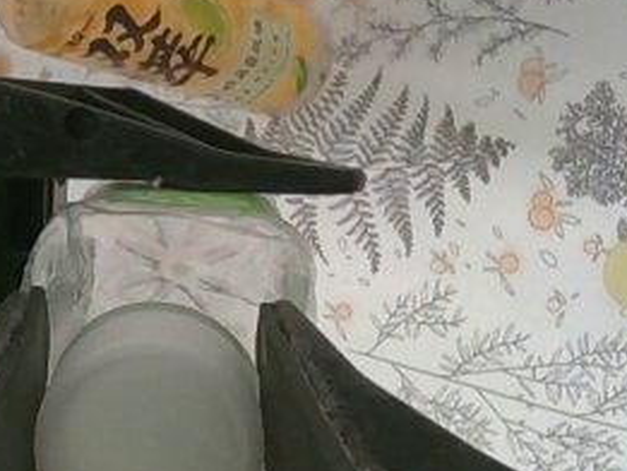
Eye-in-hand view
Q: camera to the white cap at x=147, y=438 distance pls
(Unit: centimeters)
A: 12.8 cm.
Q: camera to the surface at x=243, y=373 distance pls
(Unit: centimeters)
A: 13.3 cm.
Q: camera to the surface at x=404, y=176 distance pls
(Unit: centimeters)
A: 46.6 cm.
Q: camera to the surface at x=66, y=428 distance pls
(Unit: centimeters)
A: 12.5 cm.
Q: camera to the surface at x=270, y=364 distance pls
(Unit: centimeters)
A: 12.6 cm.
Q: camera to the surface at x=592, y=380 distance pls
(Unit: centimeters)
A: 40.7 cm.
